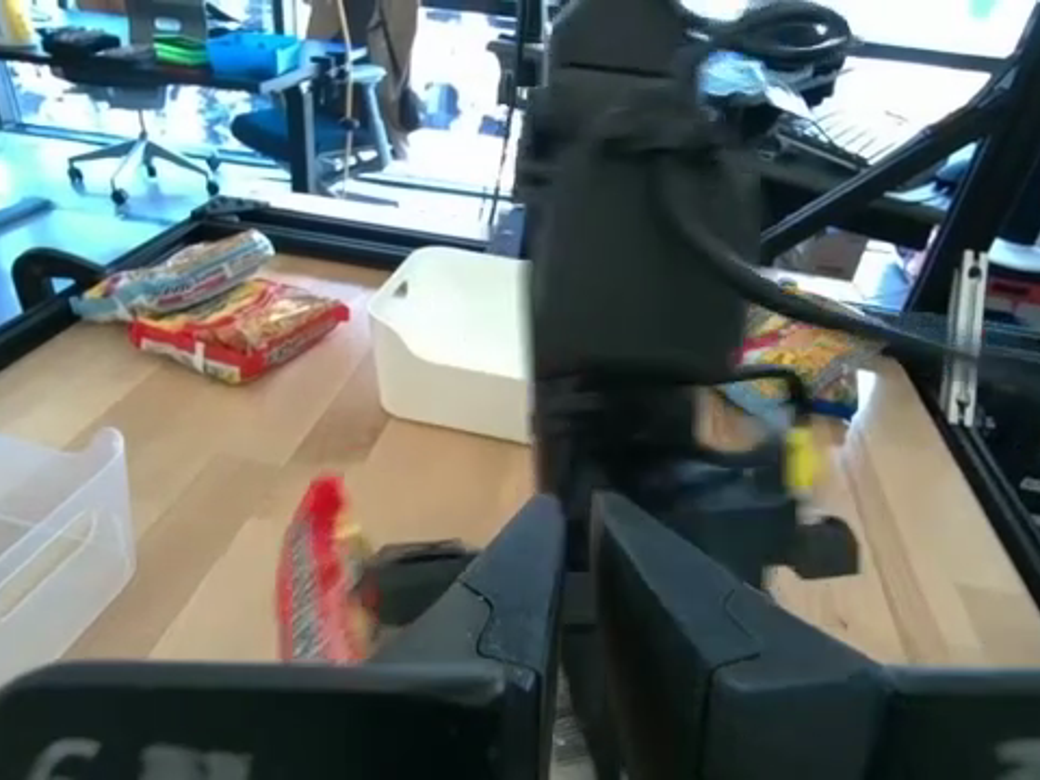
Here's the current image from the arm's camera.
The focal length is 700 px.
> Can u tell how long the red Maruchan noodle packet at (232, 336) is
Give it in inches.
5.5
